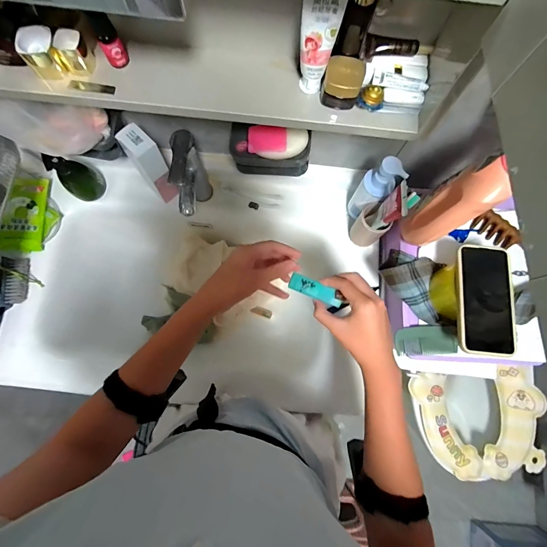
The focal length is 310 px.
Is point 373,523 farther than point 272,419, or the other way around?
point 272,419

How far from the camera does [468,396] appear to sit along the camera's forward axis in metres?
1.125

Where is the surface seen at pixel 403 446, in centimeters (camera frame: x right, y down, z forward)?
(15.1, 20.1, 35.9)

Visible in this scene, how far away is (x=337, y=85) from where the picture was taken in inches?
14.37

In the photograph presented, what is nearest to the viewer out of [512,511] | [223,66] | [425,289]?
[223,66]

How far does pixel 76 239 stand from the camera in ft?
2.214

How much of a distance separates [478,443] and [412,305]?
2.890ft

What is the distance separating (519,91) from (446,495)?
1.678 m

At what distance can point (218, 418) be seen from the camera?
0.447 meters

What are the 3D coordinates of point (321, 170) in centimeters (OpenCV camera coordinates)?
(10.3, -22.5, 67.4)

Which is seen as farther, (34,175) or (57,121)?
(34,175)

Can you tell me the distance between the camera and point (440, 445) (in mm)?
944

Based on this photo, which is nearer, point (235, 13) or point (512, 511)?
point (235, 13)

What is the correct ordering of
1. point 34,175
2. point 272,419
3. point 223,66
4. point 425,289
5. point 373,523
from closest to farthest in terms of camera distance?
point 373,523 < point 223,66 < point 272,419 < point 425,289 < point 34,175

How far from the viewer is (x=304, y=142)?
49.3 cm

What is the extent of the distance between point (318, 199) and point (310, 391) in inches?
15.92

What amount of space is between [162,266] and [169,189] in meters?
0.195

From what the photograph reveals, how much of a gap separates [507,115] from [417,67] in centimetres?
19.3

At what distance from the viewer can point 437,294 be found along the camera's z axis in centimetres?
52.7

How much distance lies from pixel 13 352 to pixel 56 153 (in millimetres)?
392

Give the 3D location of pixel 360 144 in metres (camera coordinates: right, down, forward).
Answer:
(0.171, -0.254, 0.607)

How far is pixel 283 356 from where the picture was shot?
2.210 feet

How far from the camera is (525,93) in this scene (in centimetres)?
22.2
